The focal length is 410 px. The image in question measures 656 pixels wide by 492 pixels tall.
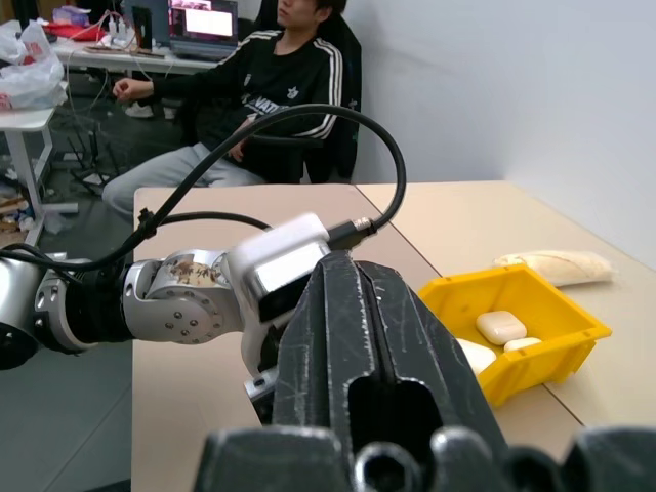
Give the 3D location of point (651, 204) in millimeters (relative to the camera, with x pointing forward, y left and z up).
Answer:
(621, -511, 61)

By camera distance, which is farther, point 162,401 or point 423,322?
point 162,401

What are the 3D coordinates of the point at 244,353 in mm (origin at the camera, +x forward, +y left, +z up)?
(238, 46, -65)

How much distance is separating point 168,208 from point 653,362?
0.523 m

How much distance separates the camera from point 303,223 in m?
0.200

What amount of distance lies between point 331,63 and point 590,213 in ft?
2.662

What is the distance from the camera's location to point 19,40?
1287 millimetres

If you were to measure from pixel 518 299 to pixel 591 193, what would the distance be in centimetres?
38.6

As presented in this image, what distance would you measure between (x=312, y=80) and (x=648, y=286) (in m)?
0.971

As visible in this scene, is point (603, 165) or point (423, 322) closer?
point (423, 322)

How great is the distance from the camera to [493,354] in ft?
1.305

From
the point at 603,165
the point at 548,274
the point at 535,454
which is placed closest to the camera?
the point at 535,454

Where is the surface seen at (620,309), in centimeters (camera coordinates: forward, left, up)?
(52.1, -38.9, -8.5)

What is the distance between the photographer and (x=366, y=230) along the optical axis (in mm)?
219

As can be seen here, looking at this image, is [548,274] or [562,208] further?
[562,208]

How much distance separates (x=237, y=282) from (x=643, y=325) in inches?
21.15

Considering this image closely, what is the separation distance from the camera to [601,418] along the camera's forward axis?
37.1 cm

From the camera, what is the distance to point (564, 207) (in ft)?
2.489

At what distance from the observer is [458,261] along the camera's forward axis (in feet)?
1.886

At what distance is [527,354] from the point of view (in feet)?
1.095

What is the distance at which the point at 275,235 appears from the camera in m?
0.199

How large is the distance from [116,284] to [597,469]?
29.5cm

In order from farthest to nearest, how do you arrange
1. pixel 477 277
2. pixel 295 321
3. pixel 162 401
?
1. pixel 477 277
2. pixel 162 401
3. pixel 295 321
